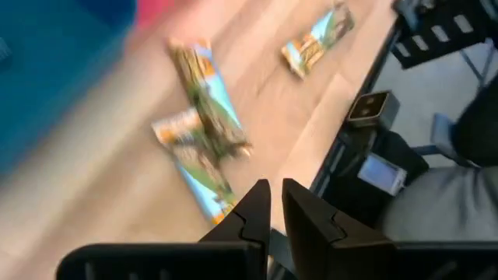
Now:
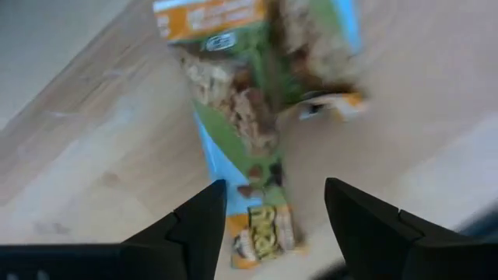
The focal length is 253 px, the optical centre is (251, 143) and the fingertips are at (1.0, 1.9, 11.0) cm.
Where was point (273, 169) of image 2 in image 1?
[226, 185]
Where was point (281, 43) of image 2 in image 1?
[213, 132]
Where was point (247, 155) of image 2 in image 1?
[213, 183]
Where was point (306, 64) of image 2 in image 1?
[225, 138]
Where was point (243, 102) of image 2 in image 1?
[204, 158]
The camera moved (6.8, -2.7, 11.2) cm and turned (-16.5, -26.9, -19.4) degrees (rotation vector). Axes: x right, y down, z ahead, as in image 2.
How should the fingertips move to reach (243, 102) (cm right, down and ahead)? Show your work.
In image 1: (204, 158)
Lens distortion: small
Without the rotation = (204, 158) rotated by (16.5, 26.9, 19.4) degrees = (335, 87)
Shift in x = 335 - 243 = 92 px
Pixels from centre = 335 - 251 = 84 px
Depth = (focal length · move right - pixels from centre · move ahead) / shift = (253 · 6.8 - 84 · 11.2) / 92 = (1720.4 - 940.8) / 92 = 779.6 / 92 = 8.5 cm
Right of the camera = (x - centre x) · depth / focal length = (243 - 251) · 8.5 / 253 = -0.3 cm
Down from the camera = (y - centre y) · depth / focal length = (102 - 143) · 8.5 / 253 = -1.4 cm
Offset = (right, down, depth) - fingertips = (-0.3, -1.4, 8.5) - (1.0, 1.9, 11.0) = (-1.3, -3.3, -2.5) cm
Would the fingertips close on that exact spot? no
